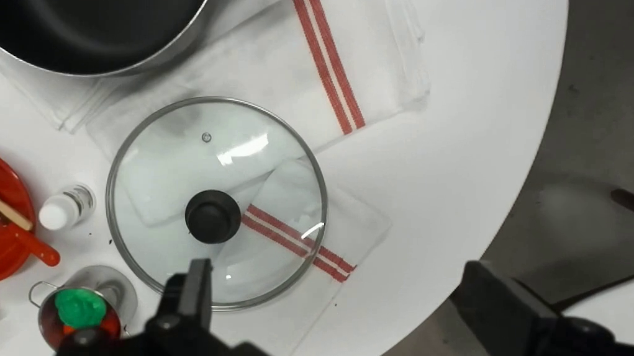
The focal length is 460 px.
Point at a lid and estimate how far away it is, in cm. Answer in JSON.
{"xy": [218, 196], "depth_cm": 47.7}
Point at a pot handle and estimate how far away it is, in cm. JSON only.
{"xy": [41, 283], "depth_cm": 56.8}
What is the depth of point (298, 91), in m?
0.479
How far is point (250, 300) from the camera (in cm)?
54.5
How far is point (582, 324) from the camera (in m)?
0.117
